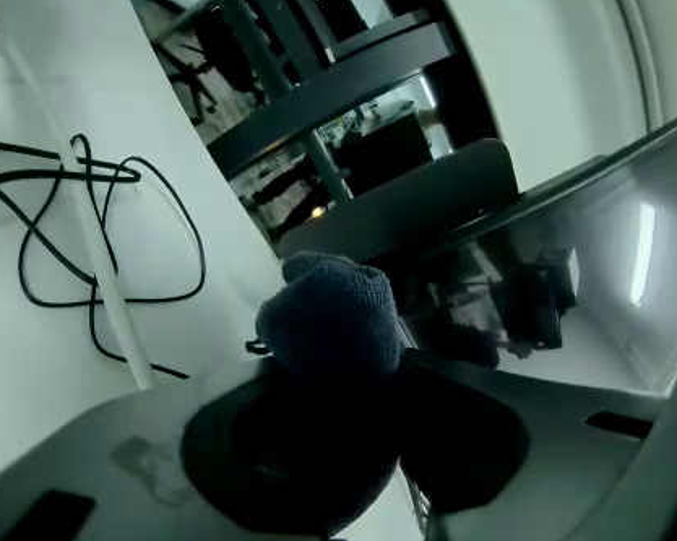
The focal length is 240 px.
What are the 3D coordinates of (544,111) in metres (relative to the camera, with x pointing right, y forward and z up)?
(0.447, 0.359, 0.324)

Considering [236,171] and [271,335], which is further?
[236,171]

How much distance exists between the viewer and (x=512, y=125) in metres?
0.386

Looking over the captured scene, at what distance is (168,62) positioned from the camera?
0.986 meters

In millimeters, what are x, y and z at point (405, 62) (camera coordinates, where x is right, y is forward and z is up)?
(130, 362, 398)

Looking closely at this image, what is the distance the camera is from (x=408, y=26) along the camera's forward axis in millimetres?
333

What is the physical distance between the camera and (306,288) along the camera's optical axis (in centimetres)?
7.9

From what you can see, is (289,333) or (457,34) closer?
(289,333)

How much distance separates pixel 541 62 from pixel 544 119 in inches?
4.90

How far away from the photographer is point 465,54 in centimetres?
32.9

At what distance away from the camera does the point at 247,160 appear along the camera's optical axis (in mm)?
463

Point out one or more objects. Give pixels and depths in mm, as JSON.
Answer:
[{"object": "cloth", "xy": [330, 311], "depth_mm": 78}]

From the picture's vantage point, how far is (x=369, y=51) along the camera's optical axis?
35.7 cm

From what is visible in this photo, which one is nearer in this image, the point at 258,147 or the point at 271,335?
the point at 271,335

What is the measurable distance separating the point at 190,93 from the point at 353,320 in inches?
71.97

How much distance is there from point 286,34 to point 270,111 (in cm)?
17.5

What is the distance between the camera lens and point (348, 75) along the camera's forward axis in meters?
0.383

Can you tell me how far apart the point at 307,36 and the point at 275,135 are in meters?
0.226
